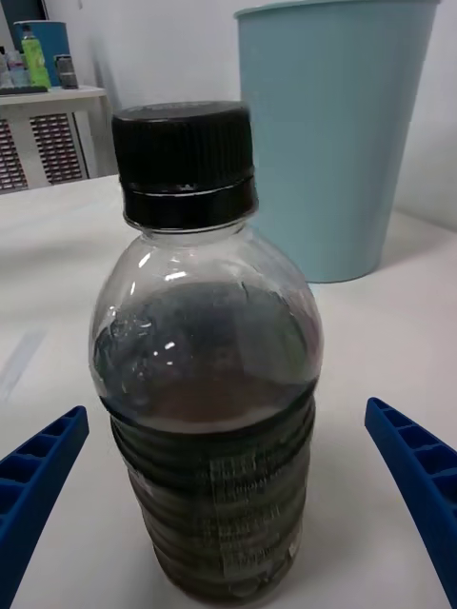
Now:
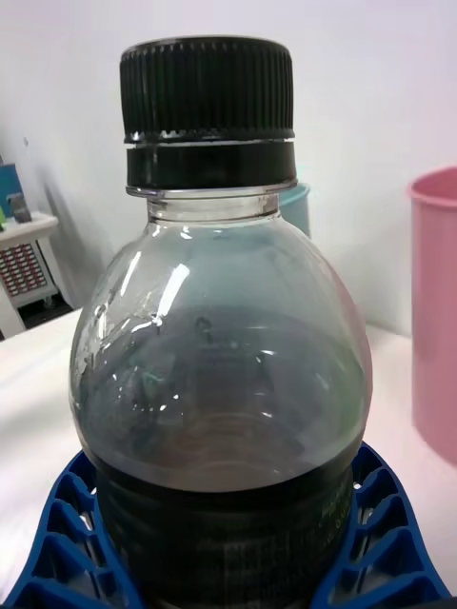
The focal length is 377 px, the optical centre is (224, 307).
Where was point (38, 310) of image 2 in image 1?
hidden
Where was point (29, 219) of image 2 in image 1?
[76, 85]
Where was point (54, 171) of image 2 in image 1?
[108, 38]
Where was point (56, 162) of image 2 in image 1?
[112, 25]
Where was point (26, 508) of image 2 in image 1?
[46, 318]
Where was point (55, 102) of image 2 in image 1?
out of view
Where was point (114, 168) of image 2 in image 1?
[177, 32]
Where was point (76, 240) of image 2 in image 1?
hidden
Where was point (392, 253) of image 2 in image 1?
out of view
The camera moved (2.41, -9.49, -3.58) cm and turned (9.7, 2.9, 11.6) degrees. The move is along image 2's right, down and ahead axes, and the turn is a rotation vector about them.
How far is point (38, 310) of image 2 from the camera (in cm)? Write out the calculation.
In image 1: hidden, so can't triangulate
Estimated depth ~ 322.0 cm
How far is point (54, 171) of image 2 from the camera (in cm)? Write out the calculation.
In image 1: (108, 38)
Lens distortion: too large to triangulate
Estimated depth ~ 159.7 cm
